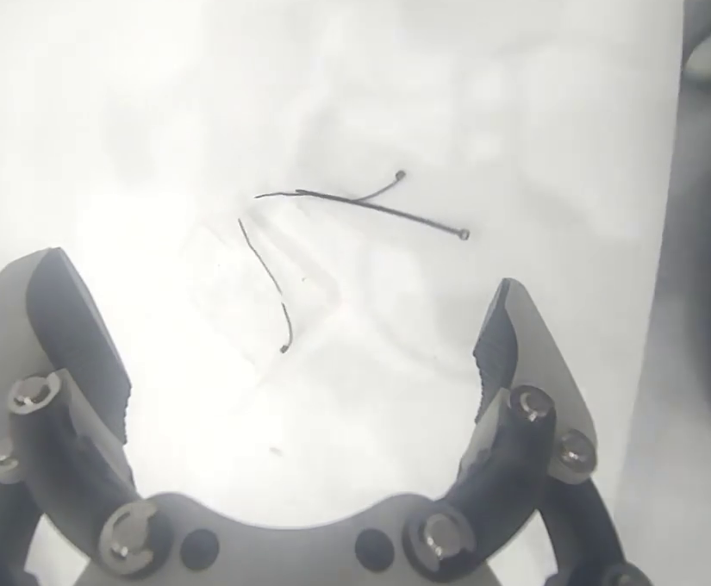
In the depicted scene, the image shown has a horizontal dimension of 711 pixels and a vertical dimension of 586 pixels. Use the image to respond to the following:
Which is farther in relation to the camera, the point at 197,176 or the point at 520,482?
the point at 197,176

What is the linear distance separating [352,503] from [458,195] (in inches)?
9.33

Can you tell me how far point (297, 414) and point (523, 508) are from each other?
0.820ft

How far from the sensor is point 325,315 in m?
0.269

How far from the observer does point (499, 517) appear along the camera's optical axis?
0.234ft

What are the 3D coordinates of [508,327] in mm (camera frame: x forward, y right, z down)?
(108, 37, 8)

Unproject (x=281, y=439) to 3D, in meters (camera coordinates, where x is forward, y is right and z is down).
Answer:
(0.320, -0.064, 0.118)

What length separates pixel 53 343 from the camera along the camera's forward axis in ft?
0.252

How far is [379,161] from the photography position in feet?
0.735

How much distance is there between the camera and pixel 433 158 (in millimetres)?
214

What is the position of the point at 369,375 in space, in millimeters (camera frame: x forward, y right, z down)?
(270, 6, 54)

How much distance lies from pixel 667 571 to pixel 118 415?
279 millimetres

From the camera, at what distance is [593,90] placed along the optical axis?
0.598 feet

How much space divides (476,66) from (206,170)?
19.0 cm

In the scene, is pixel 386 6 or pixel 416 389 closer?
pixel 386 6

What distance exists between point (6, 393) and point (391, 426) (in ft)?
0.769

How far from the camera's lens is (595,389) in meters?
0.219

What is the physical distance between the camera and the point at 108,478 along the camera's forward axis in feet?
0.214

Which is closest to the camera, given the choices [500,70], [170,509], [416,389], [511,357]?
[170,509]

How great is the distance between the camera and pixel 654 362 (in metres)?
0.220

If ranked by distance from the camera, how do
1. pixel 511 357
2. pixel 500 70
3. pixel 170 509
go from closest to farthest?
1. pixel 170 509
2. pixel 511 357
3. pixel 500 70

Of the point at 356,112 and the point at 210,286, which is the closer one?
the point at 356,112

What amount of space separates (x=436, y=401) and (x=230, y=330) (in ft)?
0.541
